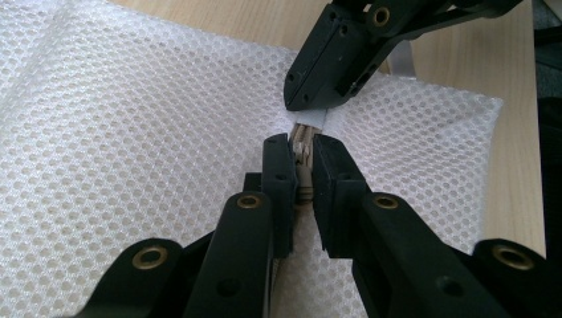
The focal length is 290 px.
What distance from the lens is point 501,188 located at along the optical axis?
12.8cm

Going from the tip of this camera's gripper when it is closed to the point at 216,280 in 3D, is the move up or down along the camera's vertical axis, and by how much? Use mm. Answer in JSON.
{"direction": "down", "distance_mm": 19}

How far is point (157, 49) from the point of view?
132 millimetres

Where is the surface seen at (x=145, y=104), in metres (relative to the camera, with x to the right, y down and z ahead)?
(-0.058, -0.024, 0.122)

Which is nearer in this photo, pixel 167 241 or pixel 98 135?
pixel 167 241

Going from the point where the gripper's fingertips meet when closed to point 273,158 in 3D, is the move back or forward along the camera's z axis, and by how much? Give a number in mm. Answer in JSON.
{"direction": "back", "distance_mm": 30}

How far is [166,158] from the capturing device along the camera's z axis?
0.115 meters

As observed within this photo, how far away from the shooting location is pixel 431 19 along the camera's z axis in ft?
0.257

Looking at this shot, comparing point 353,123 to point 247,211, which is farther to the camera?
point 353,123

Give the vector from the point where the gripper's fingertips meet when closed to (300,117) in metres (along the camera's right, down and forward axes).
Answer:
(-0.002, -0.019, 0.008)

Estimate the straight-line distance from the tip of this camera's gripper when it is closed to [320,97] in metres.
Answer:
0.026

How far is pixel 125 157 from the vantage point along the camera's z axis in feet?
0.371

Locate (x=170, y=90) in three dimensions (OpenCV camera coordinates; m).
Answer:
(-0.049, -0.030, 0.126)

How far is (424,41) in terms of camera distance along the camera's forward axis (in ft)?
0.497

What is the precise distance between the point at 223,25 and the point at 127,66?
0.049m

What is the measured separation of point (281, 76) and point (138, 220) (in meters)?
0.086

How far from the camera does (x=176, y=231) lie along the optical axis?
0.106 metres

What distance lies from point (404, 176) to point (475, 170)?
35 millimetres

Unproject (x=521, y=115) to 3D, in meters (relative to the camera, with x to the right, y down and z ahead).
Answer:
(0.120, -0.022, 0.143)

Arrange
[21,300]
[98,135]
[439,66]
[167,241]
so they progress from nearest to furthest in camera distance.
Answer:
[167,241], [21,300], [98,135], [439,66]

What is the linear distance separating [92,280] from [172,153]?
52mm

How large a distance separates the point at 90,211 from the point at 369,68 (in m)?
0.112

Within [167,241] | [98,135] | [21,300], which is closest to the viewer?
[167,241]

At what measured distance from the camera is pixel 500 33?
16.0 centimetres

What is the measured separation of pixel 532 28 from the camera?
0.164m

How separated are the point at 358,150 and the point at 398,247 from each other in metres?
0.074

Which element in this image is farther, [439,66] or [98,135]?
[439,66]
